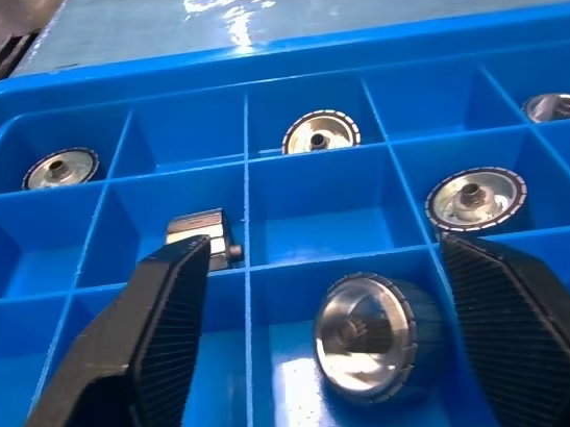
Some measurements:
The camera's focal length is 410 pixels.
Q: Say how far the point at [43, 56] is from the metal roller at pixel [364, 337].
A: 13.5 in.
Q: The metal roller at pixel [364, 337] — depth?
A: 4.5 in.
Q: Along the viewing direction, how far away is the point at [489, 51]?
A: 6.7 in.
